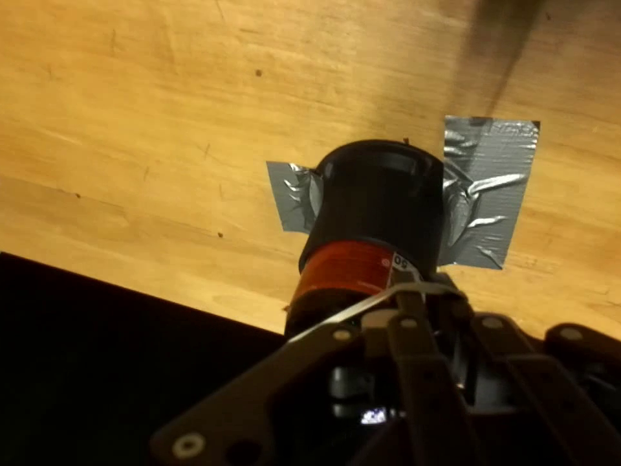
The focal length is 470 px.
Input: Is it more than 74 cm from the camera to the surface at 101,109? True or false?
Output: false
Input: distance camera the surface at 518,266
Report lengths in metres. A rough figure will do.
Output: 0.33 m
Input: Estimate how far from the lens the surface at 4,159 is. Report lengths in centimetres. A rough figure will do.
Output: 43 cm
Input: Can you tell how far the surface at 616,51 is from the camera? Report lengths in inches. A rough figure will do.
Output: 8 in
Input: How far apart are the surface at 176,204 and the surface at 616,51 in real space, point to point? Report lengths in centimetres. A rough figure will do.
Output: 32 cm
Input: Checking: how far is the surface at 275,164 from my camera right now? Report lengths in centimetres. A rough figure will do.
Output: 33 cm
